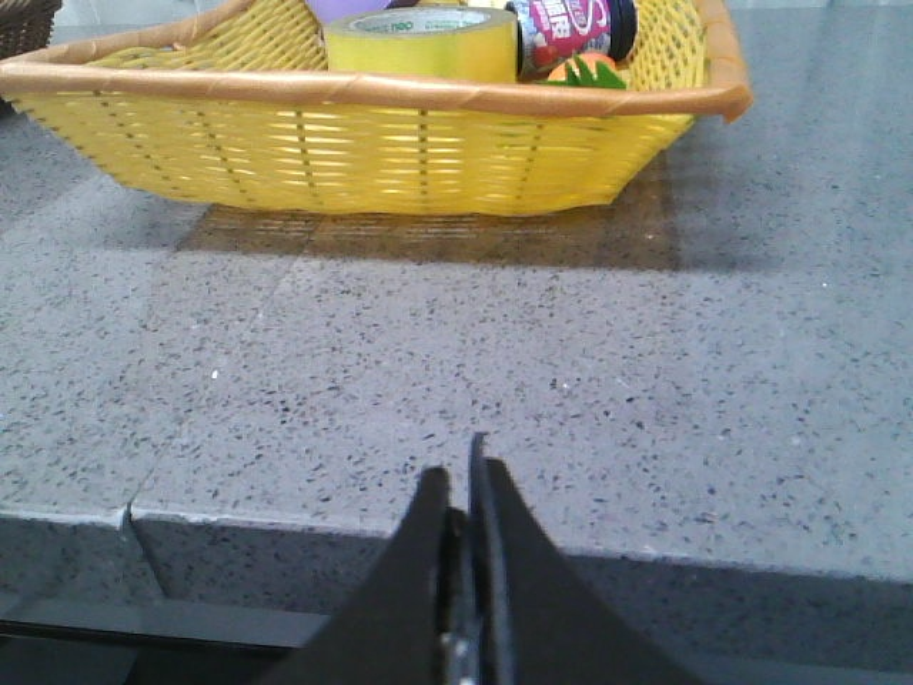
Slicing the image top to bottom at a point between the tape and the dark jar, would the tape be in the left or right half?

left

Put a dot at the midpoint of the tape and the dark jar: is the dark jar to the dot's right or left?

right

